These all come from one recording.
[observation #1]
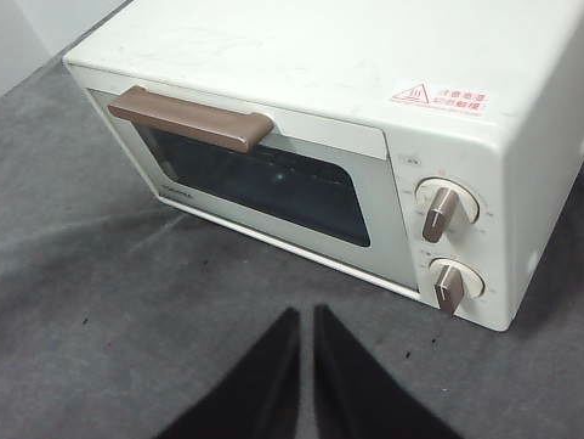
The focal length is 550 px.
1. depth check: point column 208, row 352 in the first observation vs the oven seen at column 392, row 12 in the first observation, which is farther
point column 208, row 352 in the first observation
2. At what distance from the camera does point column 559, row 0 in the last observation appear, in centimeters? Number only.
31.3
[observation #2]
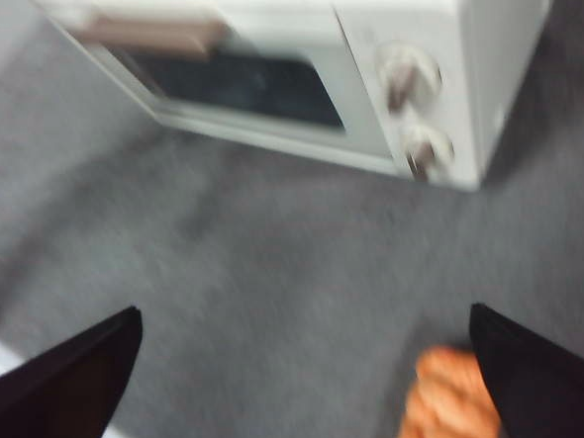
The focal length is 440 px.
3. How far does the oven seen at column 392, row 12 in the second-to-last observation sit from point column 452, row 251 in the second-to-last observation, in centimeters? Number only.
15.9
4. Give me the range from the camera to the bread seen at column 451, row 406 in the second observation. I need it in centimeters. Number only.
26.7
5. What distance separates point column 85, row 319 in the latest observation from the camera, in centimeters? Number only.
45.4
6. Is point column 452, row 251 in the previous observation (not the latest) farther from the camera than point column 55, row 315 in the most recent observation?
no
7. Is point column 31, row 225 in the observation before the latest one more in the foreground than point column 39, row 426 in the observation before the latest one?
no
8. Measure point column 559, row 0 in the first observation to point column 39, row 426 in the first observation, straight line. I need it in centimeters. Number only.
49.0
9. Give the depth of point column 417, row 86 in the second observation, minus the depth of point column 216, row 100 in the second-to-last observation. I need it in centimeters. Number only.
-10.6
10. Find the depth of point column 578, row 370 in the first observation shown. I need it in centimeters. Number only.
37.6
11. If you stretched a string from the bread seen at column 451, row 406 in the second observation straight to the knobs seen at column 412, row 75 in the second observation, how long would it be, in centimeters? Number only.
19.4
